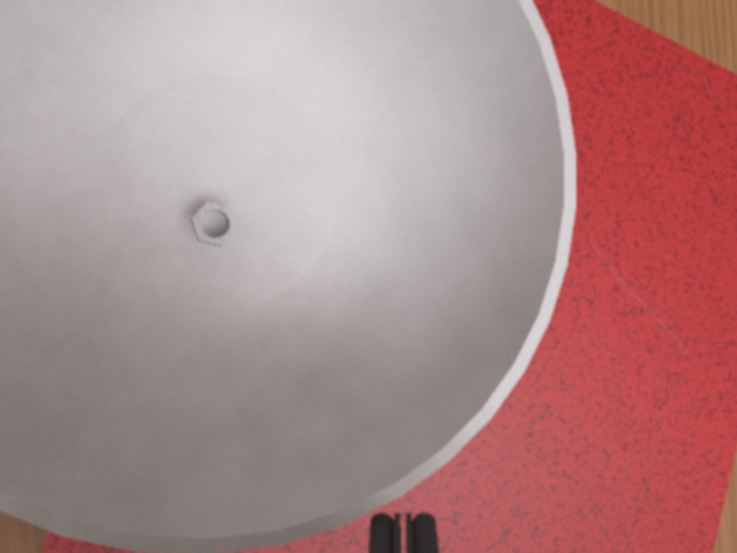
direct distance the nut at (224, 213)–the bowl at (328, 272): 31 mm
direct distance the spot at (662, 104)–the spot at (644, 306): 67 mm
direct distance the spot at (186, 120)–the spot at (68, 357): 63 mm
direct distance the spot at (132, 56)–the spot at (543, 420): 152 mm
